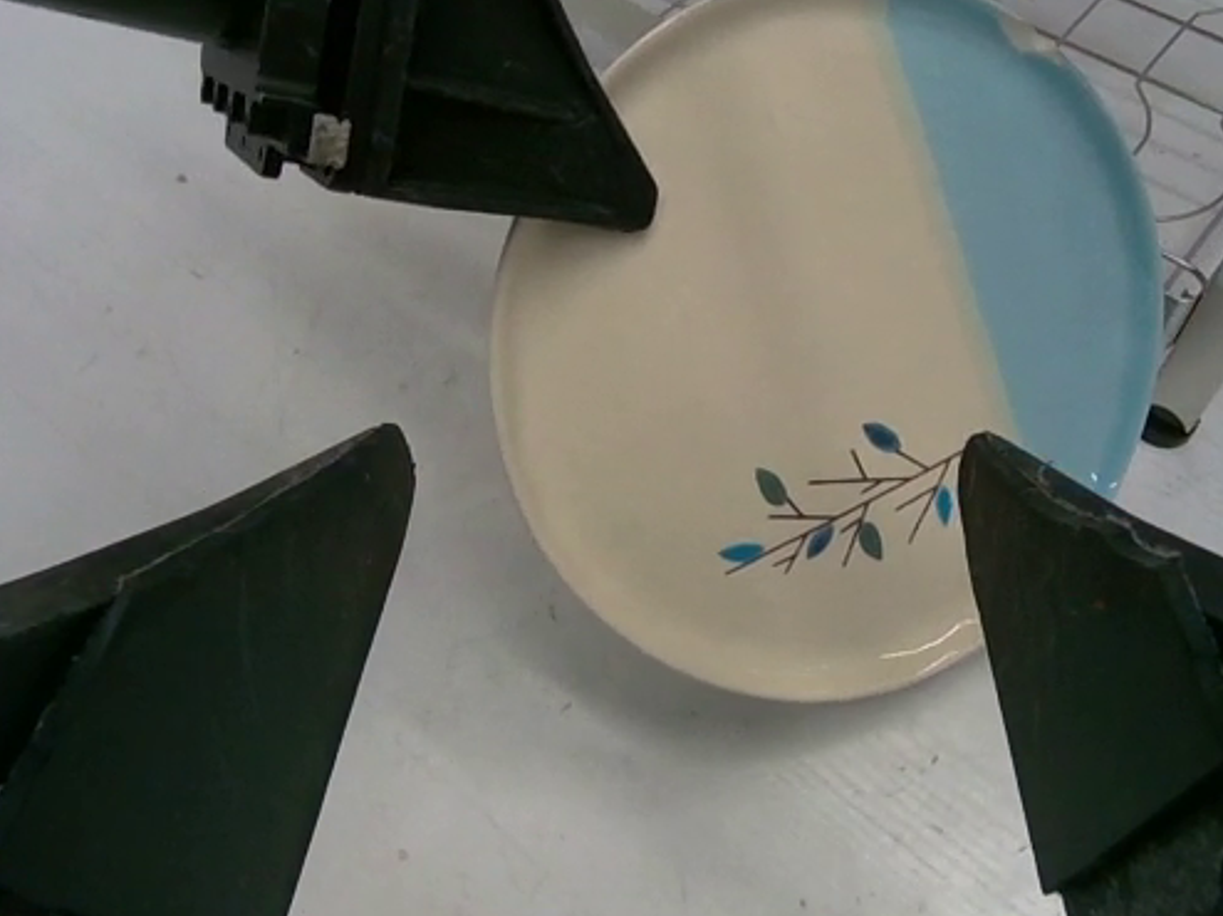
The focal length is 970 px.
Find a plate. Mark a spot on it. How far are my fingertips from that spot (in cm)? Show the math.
Where the fingertips would meet: at (680, 457), depth: about 14.9 cm
Plate: at (899, 258), depth: about 27.9 cm
Ahead = object depth - fingertip depth = 27.9 - 14.9 = 13.0 cm
Right of the fingertips: about 5.7 cm
Down from the fingertips: about -4.3 cm
Distance = sqrt(ahead^2 + right^2 + down^2) = sqrt(13.0^2 + 5.7^2 + (-4.3)^2) = 14.8 cm
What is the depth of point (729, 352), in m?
0.267
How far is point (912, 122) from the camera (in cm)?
27.3
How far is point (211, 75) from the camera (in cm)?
20.8
